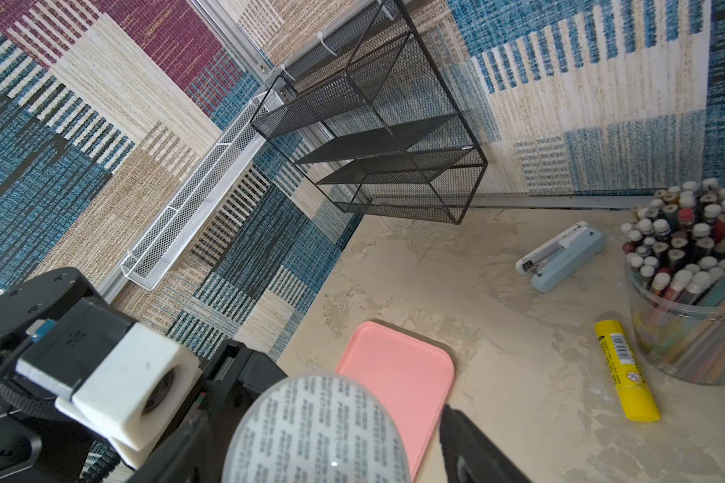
The separation between the fingertips and the yellow glue stick at (626, 371) measures 39.1 cm.
